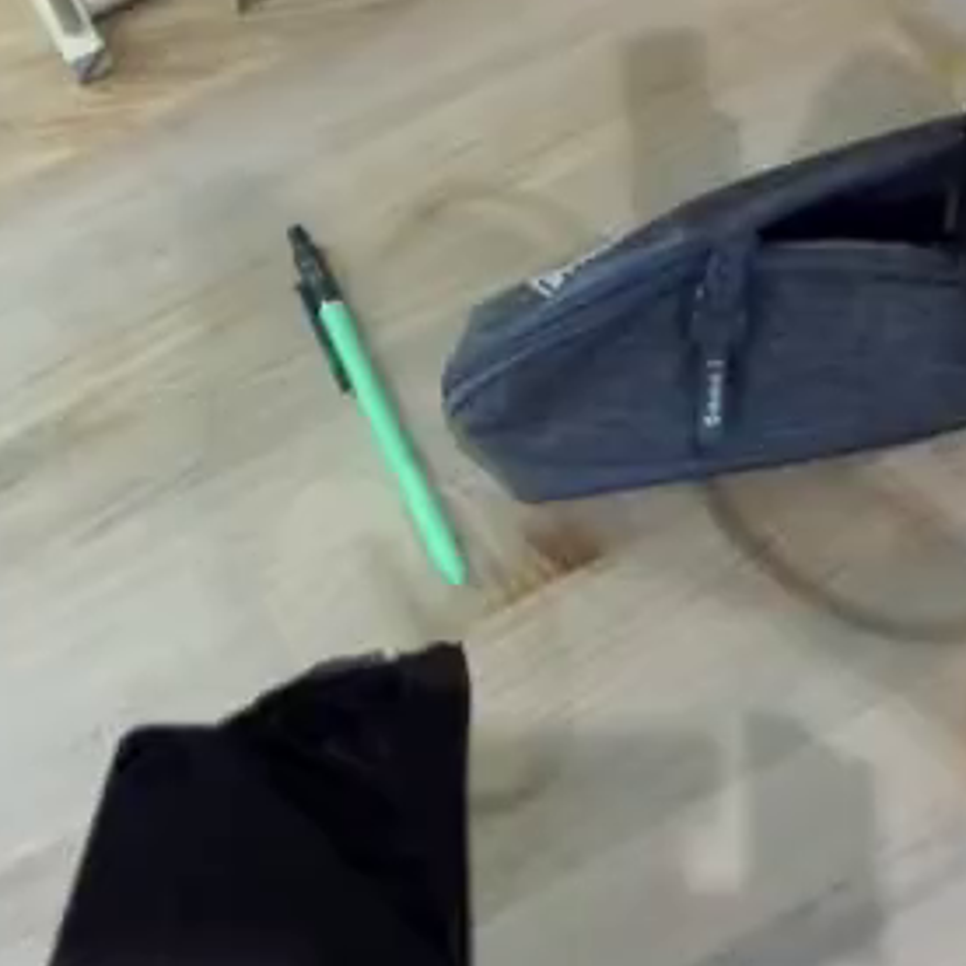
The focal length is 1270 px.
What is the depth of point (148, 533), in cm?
45.4
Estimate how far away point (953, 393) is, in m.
0.427
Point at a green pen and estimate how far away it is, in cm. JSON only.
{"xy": [383, 428], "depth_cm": 45.6}
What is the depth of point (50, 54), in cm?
48.9
